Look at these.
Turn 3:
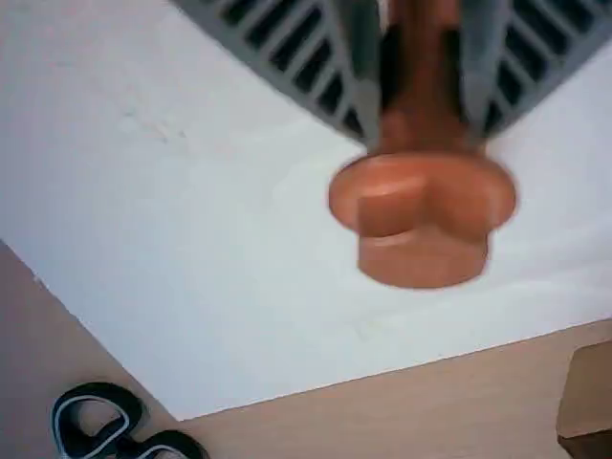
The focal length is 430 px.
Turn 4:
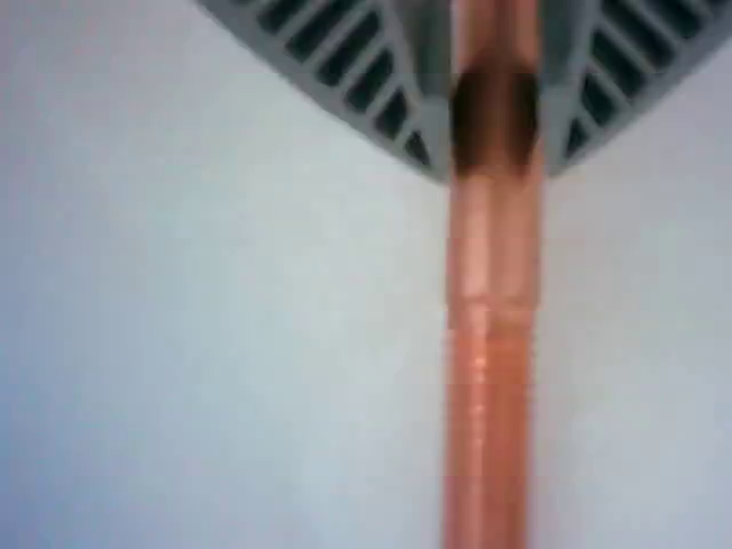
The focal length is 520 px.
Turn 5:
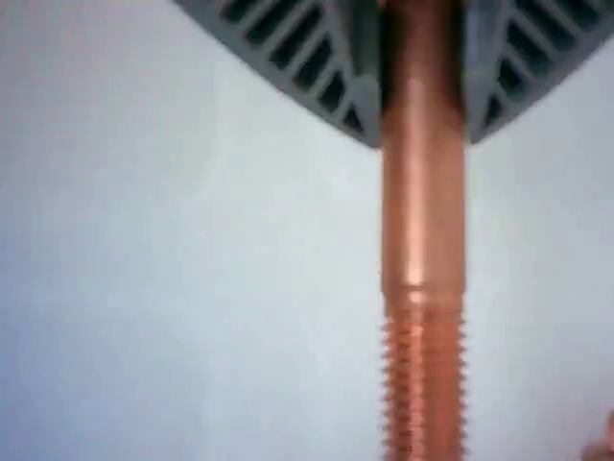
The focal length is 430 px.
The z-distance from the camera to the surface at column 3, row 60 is 17.6 cm.
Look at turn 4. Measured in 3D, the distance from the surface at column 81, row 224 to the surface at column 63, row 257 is 1.1 cm.
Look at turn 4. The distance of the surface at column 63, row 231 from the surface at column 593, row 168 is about 14.1 cm.
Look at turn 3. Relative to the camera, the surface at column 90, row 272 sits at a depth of 24.8 cm.
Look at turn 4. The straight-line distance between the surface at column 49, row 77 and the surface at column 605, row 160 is 14.4 cm.
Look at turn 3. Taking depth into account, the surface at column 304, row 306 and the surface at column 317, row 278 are 1.9 cm apart.
